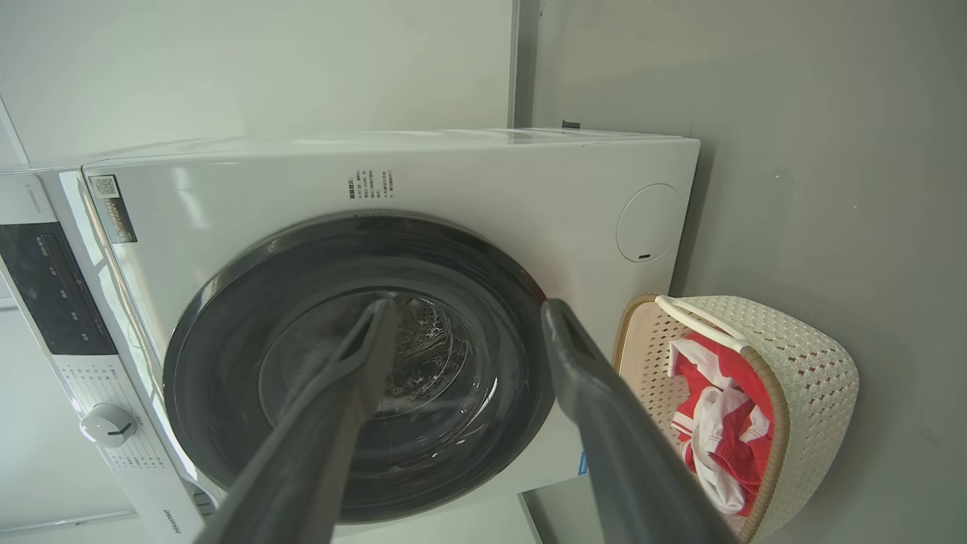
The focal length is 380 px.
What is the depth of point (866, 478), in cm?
36.8
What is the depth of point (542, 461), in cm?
65.9
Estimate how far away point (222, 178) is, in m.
0.362
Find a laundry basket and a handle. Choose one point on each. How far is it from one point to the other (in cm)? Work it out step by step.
Laundry basket: at (804, 367), depth ≈ 33.0 cm
Handle: at (733, 341), depth ≈ 33.7 cm
Difference across the image ≈ 6.6 cm
Depth difference = 33.7 - 33.0 = 0.7 cm
Straight-line distance = √(difference across the image² + depth difference²) = √(6.6² + 0.7²) = 6.6 cm
